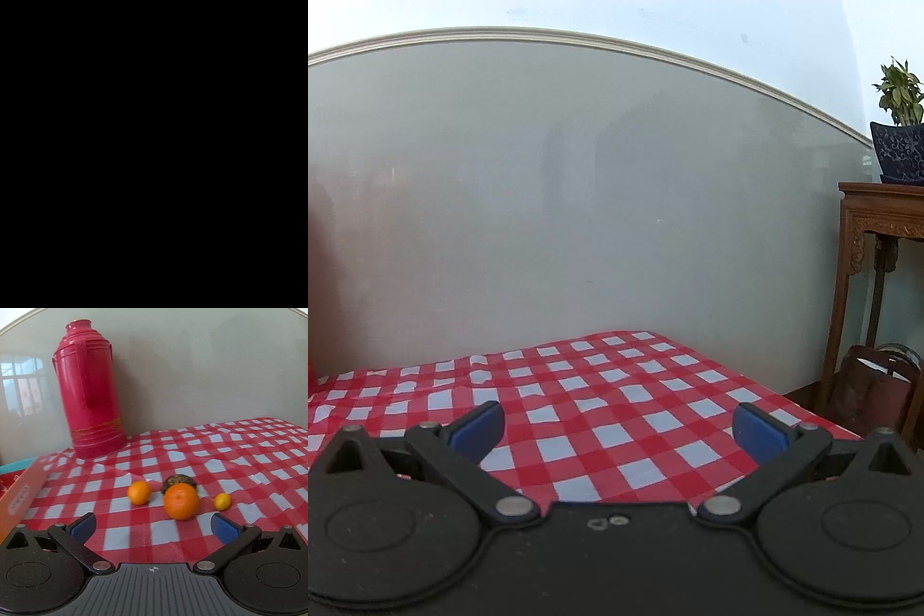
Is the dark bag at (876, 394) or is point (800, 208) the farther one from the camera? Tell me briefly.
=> point (800, 208)
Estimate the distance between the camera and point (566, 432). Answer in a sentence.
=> I'd estimate 32.3 cm.
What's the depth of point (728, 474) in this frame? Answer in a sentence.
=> It's about 25.3 cm away.
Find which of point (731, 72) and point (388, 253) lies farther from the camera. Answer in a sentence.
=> That's point (731, 72).
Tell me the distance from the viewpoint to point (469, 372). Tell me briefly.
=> Roughly 44.6 cm from the viewpoint.
